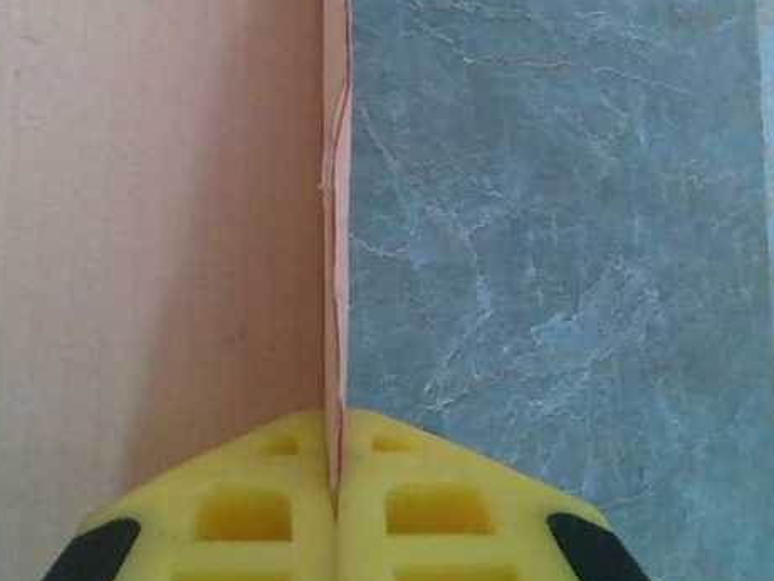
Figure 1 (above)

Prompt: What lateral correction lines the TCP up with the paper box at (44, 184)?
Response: Left by 1.9 inches

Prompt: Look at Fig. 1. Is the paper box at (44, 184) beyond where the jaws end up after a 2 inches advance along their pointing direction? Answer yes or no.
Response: No

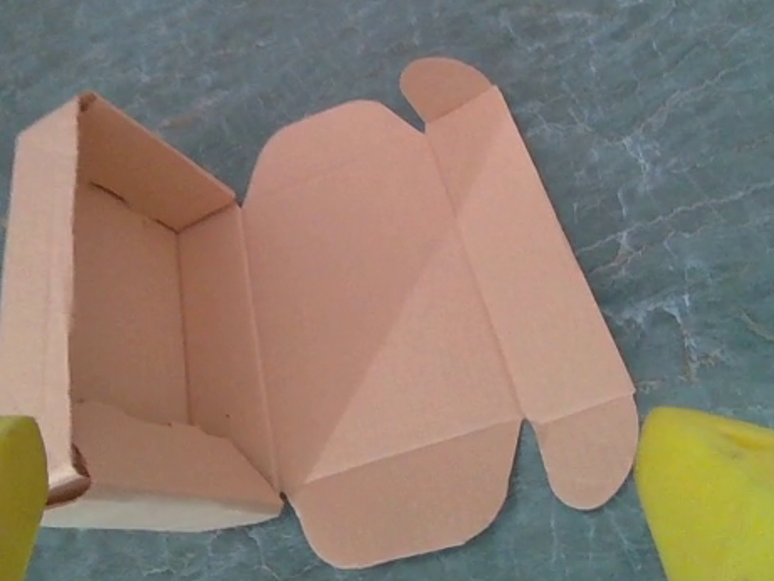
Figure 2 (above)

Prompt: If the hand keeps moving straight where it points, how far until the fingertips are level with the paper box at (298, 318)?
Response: 6.8 inches

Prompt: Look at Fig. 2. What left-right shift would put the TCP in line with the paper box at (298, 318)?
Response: Left by 0.7 inches

